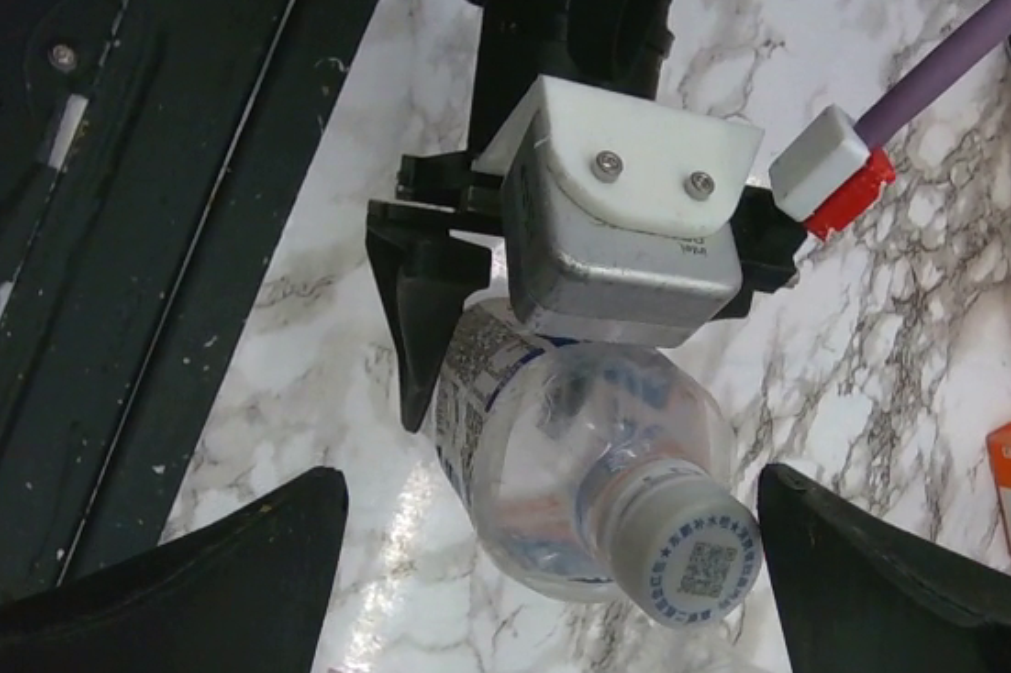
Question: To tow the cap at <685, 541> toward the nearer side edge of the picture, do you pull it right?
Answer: Yes

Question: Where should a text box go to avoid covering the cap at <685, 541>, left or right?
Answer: Left

